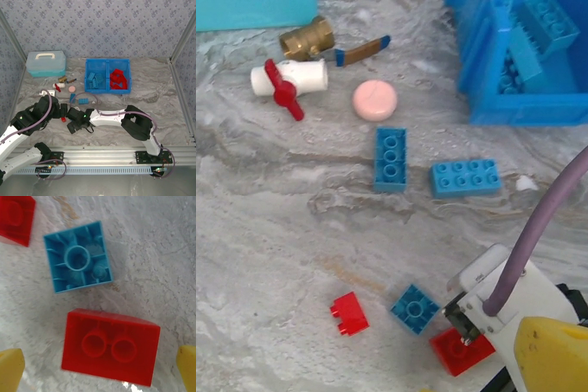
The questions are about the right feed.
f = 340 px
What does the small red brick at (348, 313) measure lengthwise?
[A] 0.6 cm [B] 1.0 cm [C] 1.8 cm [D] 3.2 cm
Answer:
D
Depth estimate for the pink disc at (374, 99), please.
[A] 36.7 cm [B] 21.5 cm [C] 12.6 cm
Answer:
A
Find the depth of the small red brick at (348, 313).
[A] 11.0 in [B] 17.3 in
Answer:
A
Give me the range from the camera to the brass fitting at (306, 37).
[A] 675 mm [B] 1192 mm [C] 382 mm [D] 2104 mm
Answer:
C
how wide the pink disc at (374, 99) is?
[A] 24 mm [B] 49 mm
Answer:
B
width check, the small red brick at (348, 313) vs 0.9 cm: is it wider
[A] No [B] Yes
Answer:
B
